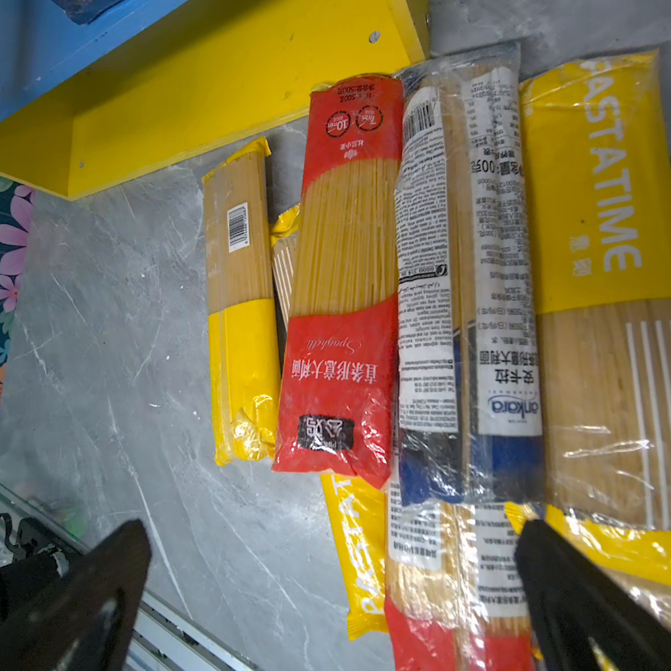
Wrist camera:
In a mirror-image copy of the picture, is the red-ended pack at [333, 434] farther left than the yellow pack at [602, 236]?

No.

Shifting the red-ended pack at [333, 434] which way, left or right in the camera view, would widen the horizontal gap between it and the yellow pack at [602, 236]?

Left.

